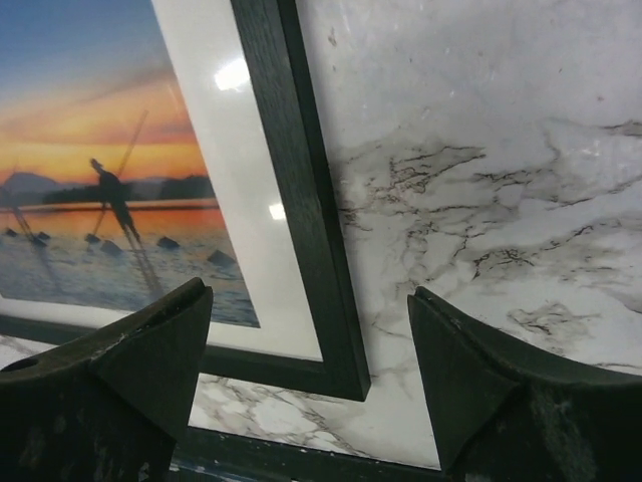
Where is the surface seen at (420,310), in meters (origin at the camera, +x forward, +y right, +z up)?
(0.135, 0.033, -0.023)

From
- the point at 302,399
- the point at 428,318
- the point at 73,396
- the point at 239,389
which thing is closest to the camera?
the point at 73,396

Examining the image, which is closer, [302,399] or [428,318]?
[428,318]

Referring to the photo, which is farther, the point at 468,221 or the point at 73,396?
the point at 468,221

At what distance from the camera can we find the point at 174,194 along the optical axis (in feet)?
0.750

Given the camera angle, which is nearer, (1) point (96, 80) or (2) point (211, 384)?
(1) point (96, 80)

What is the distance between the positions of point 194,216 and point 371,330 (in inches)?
4.84

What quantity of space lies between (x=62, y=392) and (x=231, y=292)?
18.0 cm

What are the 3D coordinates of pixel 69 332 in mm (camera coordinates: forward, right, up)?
(361, -236, -83)

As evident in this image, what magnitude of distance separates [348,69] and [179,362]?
129 millimetres

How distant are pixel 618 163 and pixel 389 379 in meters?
0.162

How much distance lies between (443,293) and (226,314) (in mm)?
143

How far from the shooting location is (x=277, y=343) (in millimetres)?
255

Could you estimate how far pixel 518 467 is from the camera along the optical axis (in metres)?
0.073

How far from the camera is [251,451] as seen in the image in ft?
1.142

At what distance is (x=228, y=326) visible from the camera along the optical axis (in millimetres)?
266

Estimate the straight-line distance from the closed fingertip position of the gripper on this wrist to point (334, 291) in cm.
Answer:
5.8

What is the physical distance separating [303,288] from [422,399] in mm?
99

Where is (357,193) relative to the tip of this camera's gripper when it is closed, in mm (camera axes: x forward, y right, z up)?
(39, 22, 44)

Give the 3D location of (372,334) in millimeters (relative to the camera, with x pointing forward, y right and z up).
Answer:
(226, 28, -52)

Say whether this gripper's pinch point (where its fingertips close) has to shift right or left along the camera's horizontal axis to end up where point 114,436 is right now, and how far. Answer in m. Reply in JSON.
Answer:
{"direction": "left", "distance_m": 0.041}

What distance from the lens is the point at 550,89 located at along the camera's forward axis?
13.9 cm

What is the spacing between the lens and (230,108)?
191 mm

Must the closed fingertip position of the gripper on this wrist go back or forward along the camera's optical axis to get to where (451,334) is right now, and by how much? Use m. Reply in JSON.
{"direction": "back", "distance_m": 0.046}

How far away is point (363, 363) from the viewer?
0.233 meters

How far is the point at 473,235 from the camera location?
175mm

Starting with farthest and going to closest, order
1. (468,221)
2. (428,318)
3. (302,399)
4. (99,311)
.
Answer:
1. (99,311)
2. (302,399)
3. (468,221)
4. (428,318)
